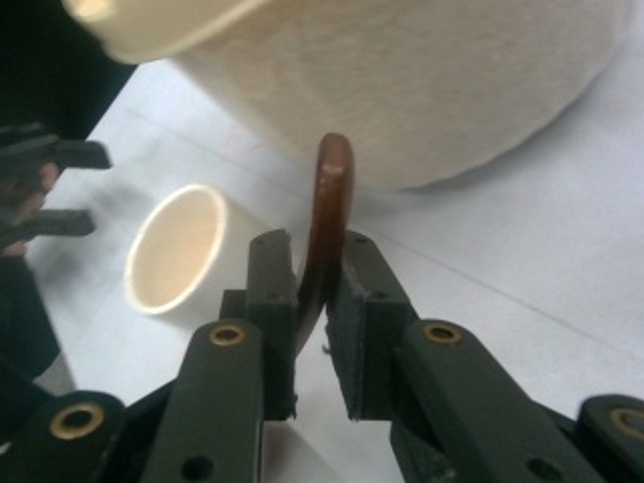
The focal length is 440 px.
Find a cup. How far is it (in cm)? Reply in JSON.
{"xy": [176, 250], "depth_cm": 21.6}
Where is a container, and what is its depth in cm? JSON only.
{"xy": [405, 81], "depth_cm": 13.2}
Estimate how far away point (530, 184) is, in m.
0.175
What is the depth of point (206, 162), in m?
0.337
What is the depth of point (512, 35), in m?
0.126
